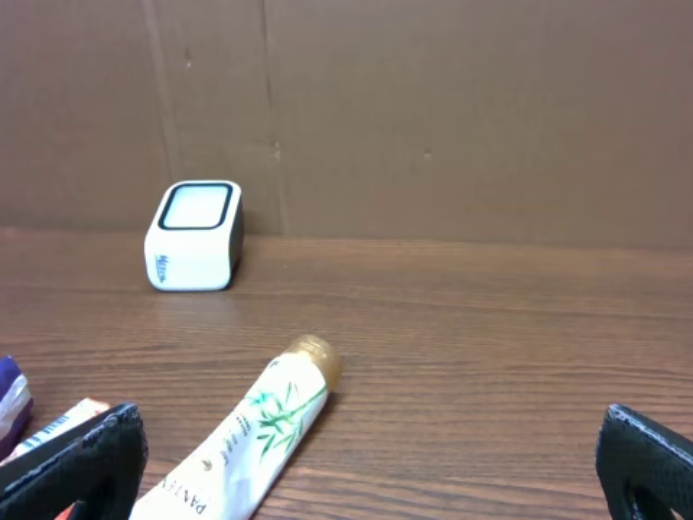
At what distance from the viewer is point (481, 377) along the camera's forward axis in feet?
1.249

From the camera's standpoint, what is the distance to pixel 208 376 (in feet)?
1.286

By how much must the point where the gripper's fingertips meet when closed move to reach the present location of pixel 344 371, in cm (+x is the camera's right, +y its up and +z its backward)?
(-0.6, -5.9, -29.8)

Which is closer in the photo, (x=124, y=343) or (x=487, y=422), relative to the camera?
(x=487, y=422)

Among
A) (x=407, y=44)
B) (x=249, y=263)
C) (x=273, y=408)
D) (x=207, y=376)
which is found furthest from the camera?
(x=249, y=263)

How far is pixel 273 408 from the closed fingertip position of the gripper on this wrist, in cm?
21.8

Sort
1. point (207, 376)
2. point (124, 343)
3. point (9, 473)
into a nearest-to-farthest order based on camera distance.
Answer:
point (9, 473), point (207, 376), point (124, 343)

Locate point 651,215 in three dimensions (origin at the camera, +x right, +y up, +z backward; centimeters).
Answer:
(39.2, 5.6, -57.8)

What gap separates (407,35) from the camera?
0.527 m

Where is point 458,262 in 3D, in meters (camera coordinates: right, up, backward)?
(0.138, -0.003, -0.572)

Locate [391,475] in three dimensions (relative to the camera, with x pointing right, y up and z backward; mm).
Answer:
(30, -138, -299)

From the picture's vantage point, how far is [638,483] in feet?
0.258

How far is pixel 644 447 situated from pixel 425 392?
301mm

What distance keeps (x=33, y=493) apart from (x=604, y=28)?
0.608 m

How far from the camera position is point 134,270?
0.568 meters

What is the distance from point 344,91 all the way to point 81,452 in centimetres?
54.2

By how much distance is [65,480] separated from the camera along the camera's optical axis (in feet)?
0.241

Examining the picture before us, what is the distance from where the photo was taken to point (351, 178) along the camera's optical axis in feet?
2.006

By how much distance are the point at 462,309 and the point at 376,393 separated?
0.153 metres

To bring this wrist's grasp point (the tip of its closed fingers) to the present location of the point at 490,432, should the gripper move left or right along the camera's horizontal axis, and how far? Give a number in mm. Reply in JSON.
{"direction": "right", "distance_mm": 98}

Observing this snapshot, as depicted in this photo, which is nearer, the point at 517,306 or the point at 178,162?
the point at 517,306

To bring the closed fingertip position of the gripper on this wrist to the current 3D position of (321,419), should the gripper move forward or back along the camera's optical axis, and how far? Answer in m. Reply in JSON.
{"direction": "forward", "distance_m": 0.250}

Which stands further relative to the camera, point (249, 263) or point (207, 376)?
point (249, 263)

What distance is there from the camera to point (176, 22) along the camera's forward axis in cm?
55.6

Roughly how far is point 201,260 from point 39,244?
0.292 m

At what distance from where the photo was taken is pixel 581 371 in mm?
383

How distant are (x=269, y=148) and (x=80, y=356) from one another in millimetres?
325
